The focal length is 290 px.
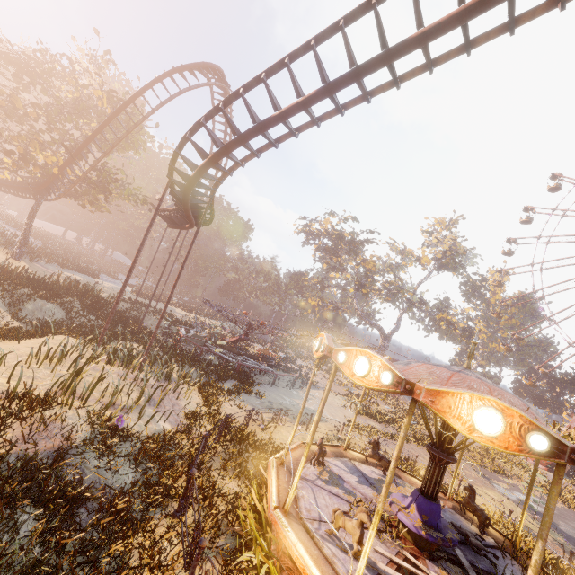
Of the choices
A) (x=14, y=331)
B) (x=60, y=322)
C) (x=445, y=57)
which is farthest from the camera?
(x=60, y=322)

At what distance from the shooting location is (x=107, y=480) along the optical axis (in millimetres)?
7043

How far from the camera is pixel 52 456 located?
6418 mm

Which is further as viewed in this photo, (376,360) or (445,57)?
(445,57)

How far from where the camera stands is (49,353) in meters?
11.2

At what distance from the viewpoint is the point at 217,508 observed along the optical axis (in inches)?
312

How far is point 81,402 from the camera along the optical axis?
8195 mm

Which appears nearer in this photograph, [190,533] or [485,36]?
[190,533]

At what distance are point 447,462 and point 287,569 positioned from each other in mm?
4396

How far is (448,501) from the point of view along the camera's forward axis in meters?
9.69

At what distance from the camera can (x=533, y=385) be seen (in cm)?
3666

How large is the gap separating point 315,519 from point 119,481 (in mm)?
4991

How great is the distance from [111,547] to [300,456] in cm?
502

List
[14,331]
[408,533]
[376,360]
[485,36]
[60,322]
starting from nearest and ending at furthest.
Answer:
[376,360] → [408,533] → [485,36] → [14,331] → [60,322]

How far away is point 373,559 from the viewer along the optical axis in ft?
19.0

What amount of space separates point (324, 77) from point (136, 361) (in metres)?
12.5

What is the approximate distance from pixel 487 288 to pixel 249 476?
83672mm

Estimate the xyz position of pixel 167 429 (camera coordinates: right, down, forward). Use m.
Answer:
(-4.29, 5.06, 10.27)

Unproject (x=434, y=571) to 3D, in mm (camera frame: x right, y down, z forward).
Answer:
(3149, 6097, 6164)

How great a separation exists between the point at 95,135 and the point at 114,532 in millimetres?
26472

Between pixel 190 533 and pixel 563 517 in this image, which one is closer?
pixel 190 533

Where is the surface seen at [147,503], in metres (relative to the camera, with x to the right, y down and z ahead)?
(-3.50, 5.41, 7.20)

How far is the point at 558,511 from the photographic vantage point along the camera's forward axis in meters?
19.0
